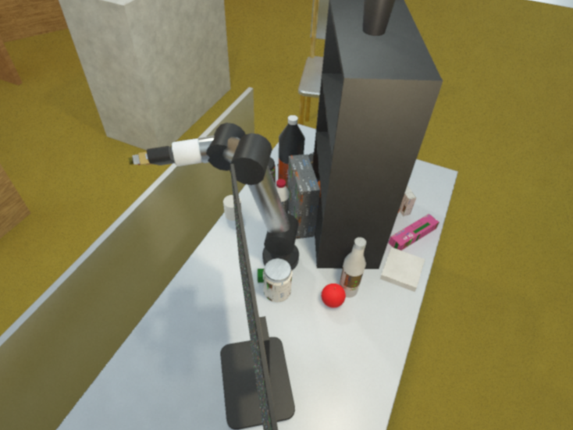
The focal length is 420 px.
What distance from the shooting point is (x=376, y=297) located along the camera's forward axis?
4.128 ft

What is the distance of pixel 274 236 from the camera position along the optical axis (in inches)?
46.77

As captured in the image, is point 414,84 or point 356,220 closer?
point 414,84

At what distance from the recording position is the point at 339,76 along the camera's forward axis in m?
1.263

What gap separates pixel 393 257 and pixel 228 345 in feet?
1.902

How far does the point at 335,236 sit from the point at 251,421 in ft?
1.742

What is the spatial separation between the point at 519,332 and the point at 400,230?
93.9 cm

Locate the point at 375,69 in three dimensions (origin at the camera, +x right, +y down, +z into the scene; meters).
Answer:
(0.183, -0.301, 0.870)

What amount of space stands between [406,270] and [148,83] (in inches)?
68.12

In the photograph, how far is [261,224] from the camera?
1.442 metres

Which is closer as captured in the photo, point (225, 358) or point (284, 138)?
point (225, 358)

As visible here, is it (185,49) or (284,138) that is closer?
(284,138)

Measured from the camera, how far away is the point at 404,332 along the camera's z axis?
3.881 ft

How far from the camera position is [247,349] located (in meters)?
1.125

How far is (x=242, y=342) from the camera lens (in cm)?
113.8

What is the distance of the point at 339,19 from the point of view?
1029 millimetres

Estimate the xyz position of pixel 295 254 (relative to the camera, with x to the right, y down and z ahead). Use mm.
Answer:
(28, 123, 1316)
